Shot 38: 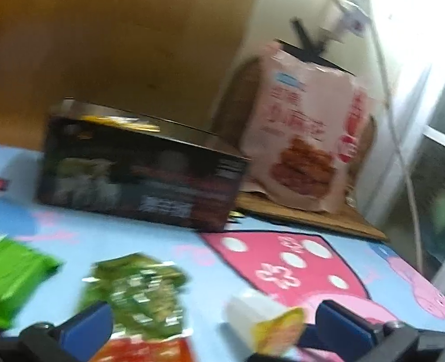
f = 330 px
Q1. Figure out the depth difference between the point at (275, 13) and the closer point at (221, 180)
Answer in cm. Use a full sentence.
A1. Measured from the camera, the point at (275, 13) sits behind the point at (221, 180) by 15.9 centimeters.

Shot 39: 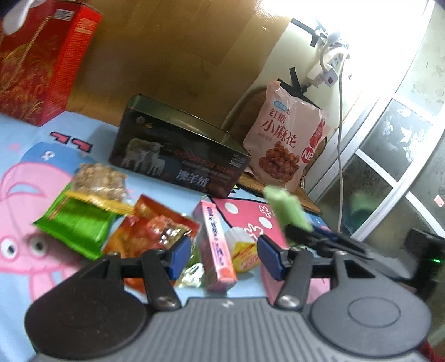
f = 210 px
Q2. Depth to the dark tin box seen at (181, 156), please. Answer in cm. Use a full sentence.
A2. The camera is separated from the dark tin box seen at (181, 156) by 27.8 centimeters.

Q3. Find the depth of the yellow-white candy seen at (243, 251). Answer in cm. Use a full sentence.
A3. The distance between the lens and the yellow-white candy seen at (243, 251) is 21.2 centimeters.

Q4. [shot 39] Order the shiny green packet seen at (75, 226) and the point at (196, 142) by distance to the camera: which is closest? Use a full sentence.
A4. The nearer to the camera, of the shiny green packet seen at (75, 226) and the point at (196, 142), is the shiny green packet seen at (75, 226).

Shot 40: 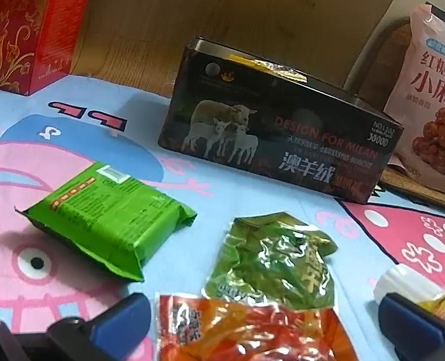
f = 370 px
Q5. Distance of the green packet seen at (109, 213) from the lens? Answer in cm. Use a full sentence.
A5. The camera depth at the green packet seen at (109, 213) is 17.0 centimeters.

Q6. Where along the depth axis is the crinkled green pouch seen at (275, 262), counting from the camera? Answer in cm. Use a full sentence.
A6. Along the camera's viewing axis, the crinkled green pouch seen at (275, 262) is 19.3 centimeters out.

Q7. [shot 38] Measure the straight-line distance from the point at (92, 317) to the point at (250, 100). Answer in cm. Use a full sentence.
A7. In the real scene, the point at (92, 317) and the point at (250, 100) are separated by 45.7 centimeters, point to point.

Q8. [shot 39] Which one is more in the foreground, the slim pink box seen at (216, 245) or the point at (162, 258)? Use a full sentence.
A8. Looking at the slim pink box seen at (216, 245) and the point at (162, 258), what sits nearer the lens is the point at (162, 258).

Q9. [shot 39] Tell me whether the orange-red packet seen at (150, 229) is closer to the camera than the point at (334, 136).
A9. Yes.

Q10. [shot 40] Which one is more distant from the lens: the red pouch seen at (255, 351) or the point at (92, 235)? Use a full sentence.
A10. Of the red pouch seen at (255, 351) and the point at (92, 235), the camera is farther from the point at (92, 235).

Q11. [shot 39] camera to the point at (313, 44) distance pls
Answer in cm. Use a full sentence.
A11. From where the picture was taken, the point at (313, 44) is about 41.3 centimeters away.

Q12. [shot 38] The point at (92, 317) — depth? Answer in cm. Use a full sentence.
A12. Measured from the camera, the point at (92, 317) is 10.5 centimeters away.

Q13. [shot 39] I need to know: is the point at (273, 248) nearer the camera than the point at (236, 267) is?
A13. Yes.

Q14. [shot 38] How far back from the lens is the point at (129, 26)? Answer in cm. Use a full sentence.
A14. The estimated depth of the point at (129, 26) from the camera is 40.1 centimeters.

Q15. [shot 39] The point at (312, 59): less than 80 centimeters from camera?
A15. Yes.

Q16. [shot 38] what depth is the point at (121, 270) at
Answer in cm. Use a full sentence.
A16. By my estimate, the point at (121, 270) is 21.3 centimeters from the camera.

